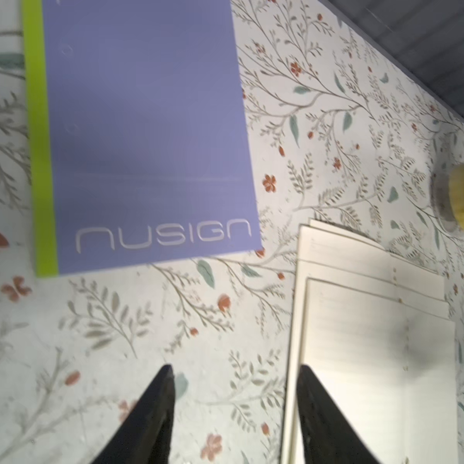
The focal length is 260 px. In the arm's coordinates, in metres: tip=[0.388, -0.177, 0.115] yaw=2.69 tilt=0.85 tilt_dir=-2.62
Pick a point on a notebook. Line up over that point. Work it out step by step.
Notebook: pixel (143, 192)
Where the gripper would land: (157, 337)
Offset right in the picture ≈ -0.016 m
Offset up in the picture ≈ 0.091 m
Picture right, in the arm's axes = (cos(yaw), sin(yaw)) = (cos(2.69), sin(2.69)) = (-0.900, 0.436)
Picture up, in the arm's axes = (-sin(yaw), cos(yaw)) = (-0.436, -0.900)
Move = offset right · picture right + offset up · picture up = -0.016 · (-0.900, 0.436) + 0.091 · (-0.436, -0.900) = (-0.025, -0.089) m
Target = tip + move = (0.388, -0.177) + (-0.025, -0.089) = (0.363, -0.266) m
Distance to move = √((-0.025)² + (-0.089)²) = 0.092 m
Lined up to begin with (within 0.02 m)? 0.092 ≥ 0.02, so no
